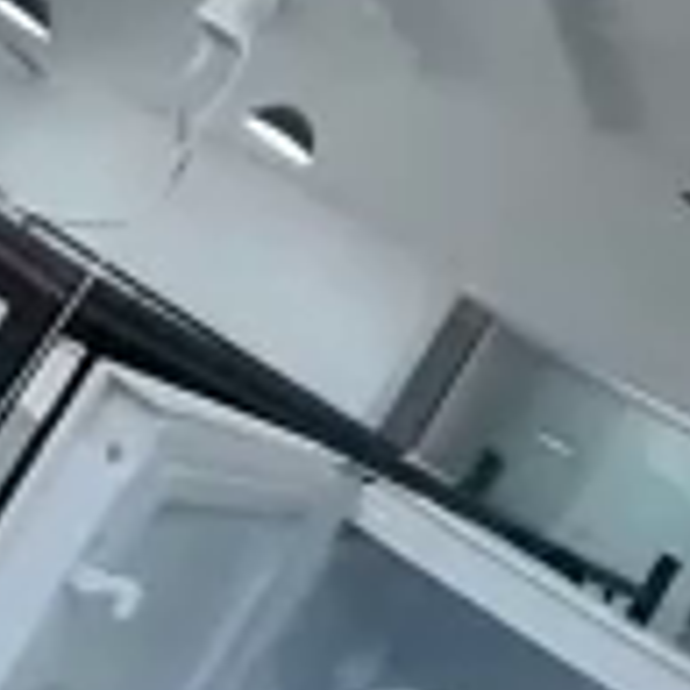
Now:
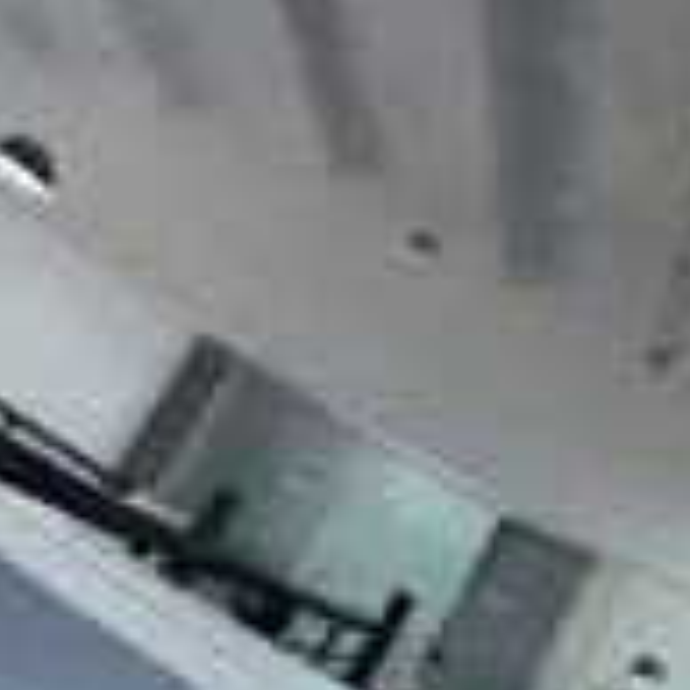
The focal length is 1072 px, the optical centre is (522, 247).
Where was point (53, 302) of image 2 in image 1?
[315, 266]
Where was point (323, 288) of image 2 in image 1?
[582, 247]
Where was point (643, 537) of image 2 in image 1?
out of view
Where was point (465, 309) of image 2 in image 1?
out of view
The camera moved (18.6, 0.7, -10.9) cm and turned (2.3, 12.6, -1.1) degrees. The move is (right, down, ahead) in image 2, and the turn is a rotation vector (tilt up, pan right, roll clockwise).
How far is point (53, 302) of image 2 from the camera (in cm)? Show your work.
Same point in image 1: (315, 266)
Lens distortion: too large to triangulate
Estimated depth ≈ 647.3 cm
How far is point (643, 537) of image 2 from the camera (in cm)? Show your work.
Same point in image 1: out of view, so can't triangulate
Estimated depth ≈ 627.7 cm
